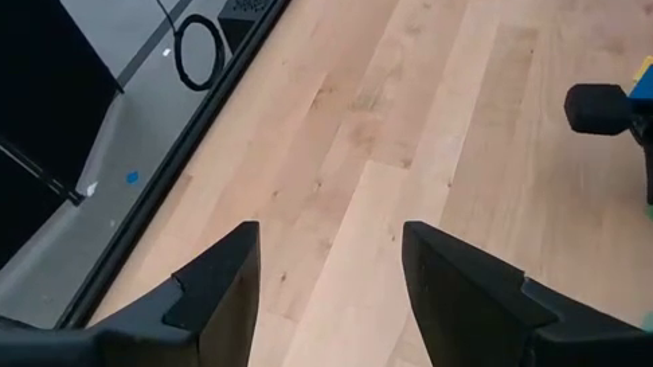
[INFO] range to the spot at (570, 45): 552 millimeters.
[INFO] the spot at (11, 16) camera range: 1245 millimeters.
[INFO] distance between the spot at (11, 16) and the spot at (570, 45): 1488 millimeters.
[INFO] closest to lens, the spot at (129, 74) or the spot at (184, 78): The spot at (184, 78).
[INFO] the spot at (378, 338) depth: 407 millimeters.
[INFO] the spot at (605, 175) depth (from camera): 462 millimeters.
